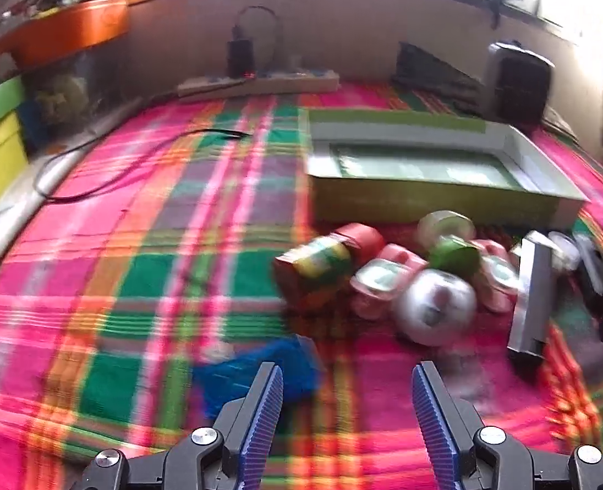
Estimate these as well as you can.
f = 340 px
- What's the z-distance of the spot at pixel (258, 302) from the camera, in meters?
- about 0.18 m
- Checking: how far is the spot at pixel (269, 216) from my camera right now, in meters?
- about 0.24 m
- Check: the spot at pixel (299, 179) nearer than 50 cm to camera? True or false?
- true
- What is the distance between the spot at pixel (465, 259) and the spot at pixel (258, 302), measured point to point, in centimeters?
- about 12 cm
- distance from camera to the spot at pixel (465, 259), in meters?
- about 0.17 m
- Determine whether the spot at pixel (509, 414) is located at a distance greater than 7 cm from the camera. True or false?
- true
